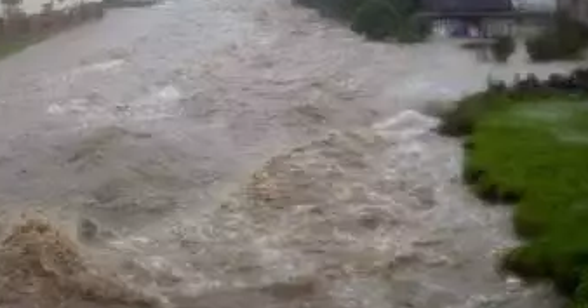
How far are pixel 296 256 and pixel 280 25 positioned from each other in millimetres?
25988

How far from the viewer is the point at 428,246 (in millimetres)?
10298

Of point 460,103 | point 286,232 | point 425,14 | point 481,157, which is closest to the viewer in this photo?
point 286,232

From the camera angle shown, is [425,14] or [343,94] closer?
[343,94]

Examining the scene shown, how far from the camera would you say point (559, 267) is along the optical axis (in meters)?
9.25

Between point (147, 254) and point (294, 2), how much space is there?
120ft

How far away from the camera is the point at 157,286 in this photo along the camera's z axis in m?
8.68

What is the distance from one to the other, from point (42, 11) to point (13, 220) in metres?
17.2

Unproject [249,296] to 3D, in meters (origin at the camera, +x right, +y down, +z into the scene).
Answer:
(-0.45, 1.41, 8.65)

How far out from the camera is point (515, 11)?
99.2ft

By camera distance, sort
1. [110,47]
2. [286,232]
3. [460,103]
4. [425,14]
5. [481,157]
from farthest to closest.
[425,14] → [110,47] → [460,103] → [481,157] → [286,232]

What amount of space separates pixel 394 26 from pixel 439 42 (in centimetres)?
198

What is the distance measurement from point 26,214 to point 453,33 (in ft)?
72.1

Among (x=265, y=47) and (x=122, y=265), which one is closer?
(x=122, y=265)

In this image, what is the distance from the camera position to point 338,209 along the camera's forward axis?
1146 centimetres

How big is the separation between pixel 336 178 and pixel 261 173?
1.10 metres

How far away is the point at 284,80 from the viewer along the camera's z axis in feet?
70.2

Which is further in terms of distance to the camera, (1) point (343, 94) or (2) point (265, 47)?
(2) point (265, 47)

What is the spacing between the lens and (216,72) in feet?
73.3

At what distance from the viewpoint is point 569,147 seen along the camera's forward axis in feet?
45.5

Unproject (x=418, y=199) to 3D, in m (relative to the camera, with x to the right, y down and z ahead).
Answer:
(1.65, 0.60, 12.02)

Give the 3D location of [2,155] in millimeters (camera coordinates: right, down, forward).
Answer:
(-4602, 48, 13125)

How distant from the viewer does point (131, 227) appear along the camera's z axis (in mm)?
10423
